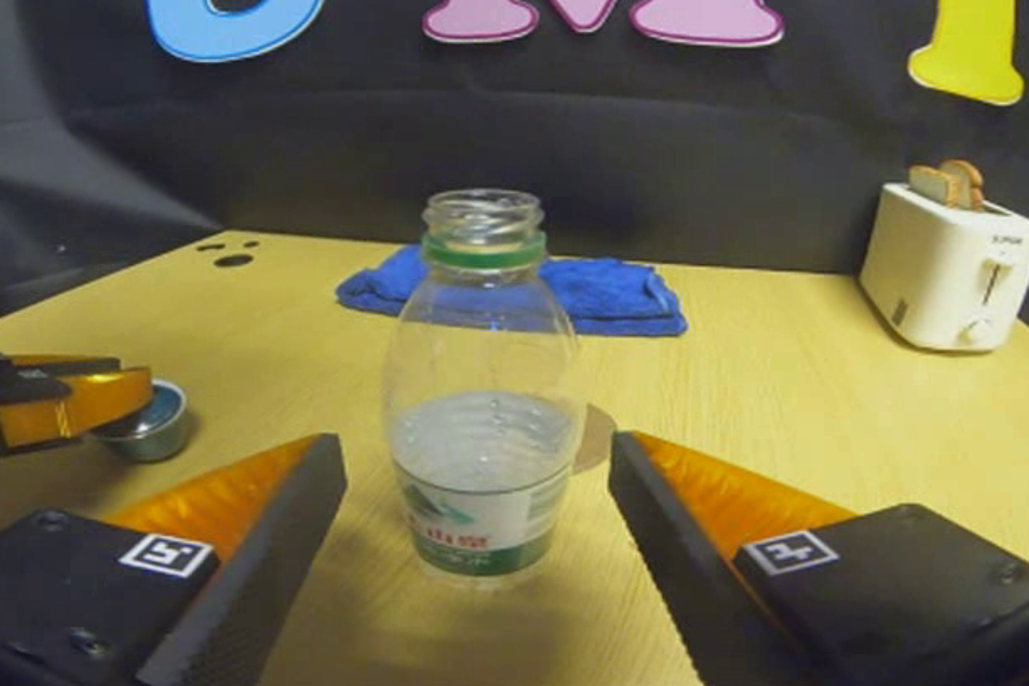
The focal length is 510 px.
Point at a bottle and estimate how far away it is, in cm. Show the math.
Pixel: (485, 407)
Edge pixels: (385, 387), (577, 387)
Span in the image = 577 - 385 = 192 px
Physical span ≈ 6.2 cm
Depth = focal length · physical span / span in the image = 510 · 6.2 / 192 = 16.5 cm
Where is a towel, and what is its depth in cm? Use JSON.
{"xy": [612, 293], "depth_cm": 52.3}
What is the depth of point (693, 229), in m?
0.60
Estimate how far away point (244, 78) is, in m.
0.57
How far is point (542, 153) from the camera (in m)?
0.58
